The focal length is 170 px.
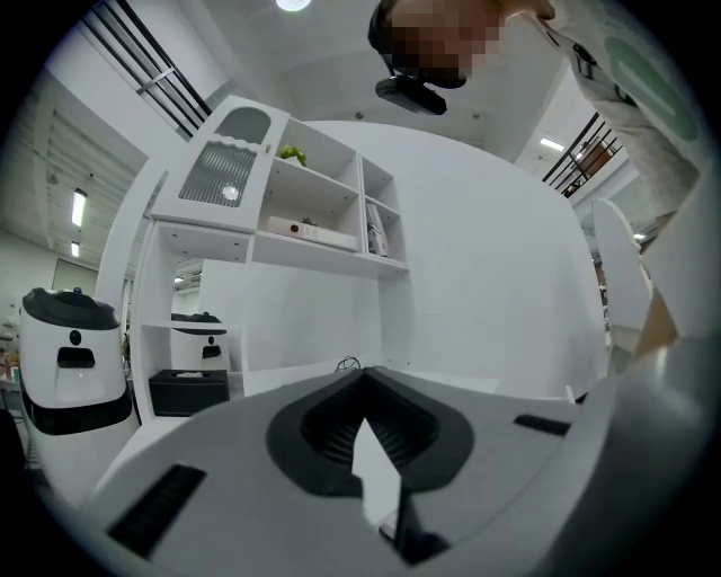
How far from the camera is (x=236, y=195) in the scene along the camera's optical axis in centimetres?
38.2

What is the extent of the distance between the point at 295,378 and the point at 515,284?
1373 mm

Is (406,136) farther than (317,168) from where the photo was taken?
Yes

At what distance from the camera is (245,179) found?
40.1cm

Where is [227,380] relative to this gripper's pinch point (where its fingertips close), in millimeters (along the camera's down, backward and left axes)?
(200, -247, 376)

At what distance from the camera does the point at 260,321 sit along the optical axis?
1.105 m

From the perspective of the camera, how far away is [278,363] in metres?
1.044

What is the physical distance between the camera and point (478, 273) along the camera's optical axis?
0.951m

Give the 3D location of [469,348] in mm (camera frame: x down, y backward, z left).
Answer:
(363, -881, -638)

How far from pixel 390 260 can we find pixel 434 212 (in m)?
0.638

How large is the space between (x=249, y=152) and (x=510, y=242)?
5.078ft

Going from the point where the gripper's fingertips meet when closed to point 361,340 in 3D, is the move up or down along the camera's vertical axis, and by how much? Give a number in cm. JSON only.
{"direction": "down", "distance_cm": 27.8}

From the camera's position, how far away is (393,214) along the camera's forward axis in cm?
87.9

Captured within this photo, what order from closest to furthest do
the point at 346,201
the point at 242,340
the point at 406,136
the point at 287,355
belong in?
the point at 242,340, the point at 346,201, the point at 287,355, the point at 406,136

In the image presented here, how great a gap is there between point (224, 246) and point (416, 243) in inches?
39.25

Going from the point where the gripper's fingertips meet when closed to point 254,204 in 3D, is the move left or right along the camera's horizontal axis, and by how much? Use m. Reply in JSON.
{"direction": "left", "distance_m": 0.318}

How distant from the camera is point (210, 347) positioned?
0.831 meters

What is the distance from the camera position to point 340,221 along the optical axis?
0.811 m

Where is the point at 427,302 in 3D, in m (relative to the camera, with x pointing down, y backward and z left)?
(0.087, -0.972, -0.391)

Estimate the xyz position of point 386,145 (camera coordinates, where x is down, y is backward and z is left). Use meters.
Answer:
(-1.307, -1.282, -0.230)

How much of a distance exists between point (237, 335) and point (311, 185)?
1191mm

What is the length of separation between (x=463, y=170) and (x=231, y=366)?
247.3cm

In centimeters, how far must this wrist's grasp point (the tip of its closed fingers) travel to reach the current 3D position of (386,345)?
85.7

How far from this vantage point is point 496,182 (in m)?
1.104

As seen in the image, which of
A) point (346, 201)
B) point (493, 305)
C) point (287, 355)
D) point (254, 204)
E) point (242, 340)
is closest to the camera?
point (242, 340)

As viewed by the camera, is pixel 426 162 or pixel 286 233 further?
pixel 426 162

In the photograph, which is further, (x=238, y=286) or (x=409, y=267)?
(x=238, y=286)
